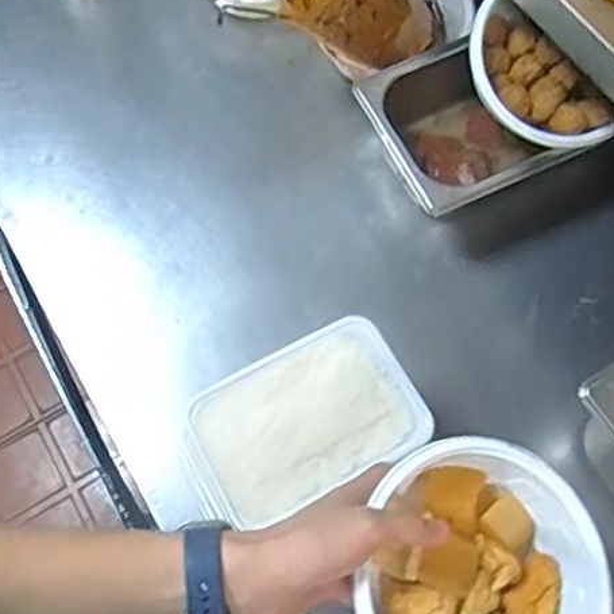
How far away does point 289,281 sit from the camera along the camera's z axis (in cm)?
76.1

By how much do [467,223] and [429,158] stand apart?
0.09m

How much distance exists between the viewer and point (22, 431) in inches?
57.65

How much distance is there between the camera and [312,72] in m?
0.84

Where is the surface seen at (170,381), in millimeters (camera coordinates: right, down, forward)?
(-134, 72, 739)

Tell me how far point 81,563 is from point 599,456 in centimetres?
46.1

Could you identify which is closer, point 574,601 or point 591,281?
point 574,601

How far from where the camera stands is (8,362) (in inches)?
59.05

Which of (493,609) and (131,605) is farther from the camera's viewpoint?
(493,609)

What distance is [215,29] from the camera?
0.84 metres

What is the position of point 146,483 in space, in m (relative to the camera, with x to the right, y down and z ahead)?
(-0.152, 0.165, 0.715)

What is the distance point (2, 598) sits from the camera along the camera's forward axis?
0.41 meters

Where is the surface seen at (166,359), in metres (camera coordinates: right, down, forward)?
(-0.139, 0.051, 0.742)

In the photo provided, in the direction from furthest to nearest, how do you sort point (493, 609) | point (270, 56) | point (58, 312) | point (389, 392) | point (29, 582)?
point (270, 56) → point (58, 312) → point (389, 392) → point (493, 609) → point (29, 582)

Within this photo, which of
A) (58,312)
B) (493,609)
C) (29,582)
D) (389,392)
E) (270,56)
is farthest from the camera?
(270,56)

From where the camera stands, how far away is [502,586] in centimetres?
52.9

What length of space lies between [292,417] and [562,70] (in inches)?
16.18

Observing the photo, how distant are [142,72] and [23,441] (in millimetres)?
909

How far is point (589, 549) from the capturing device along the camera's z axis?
52.7 centimetres

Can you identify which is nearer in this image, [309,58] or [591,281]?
[591,281]

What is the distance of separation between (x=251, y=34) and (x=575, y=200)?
397 millimetres

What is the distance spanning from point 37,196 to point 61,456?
2.723ft

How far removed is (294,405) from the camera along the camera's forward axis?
1.910ft
